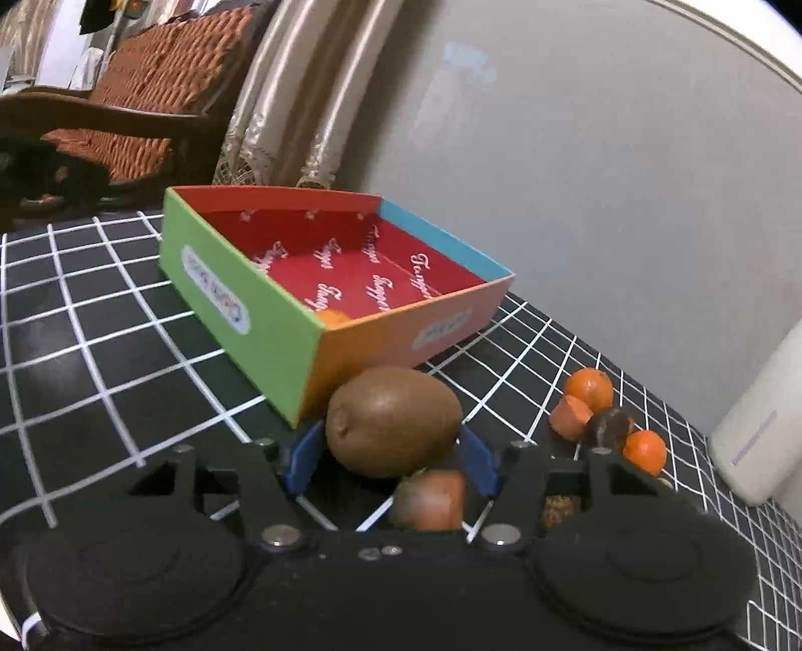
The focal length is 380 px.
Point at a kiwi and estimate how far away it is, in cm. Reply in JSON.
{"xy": [394, 421], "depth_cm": 12.0}
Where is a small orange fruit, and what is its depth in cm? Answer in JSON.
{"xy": [644, 448], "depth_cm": 20.7}
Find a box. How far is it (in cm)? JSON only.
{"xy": [316, 288], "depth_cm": 27.2}
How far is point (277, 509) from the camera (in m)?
0.06
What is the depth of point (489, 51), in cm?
42.7
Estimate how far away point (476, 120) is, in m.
0.47
